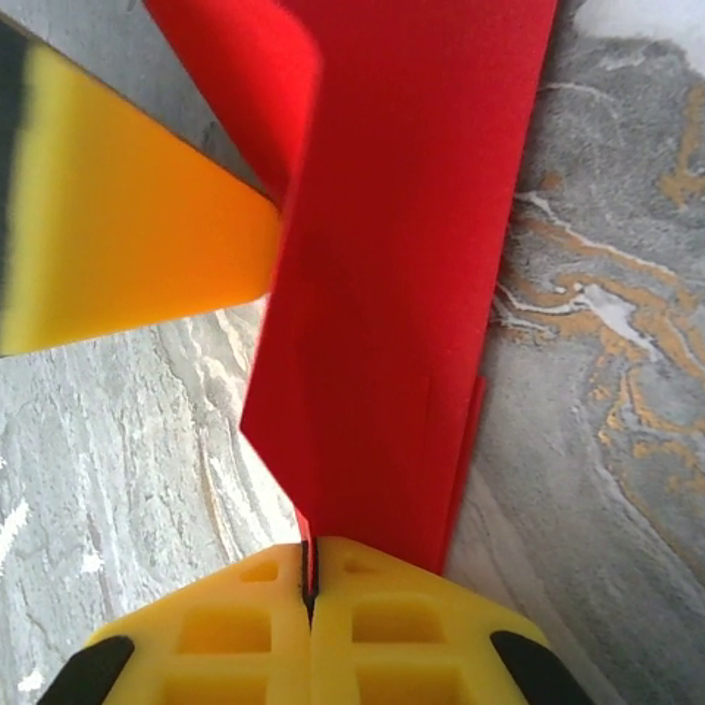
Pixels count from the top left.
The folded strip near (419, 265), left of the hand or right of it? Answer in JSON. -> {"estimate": "right"}
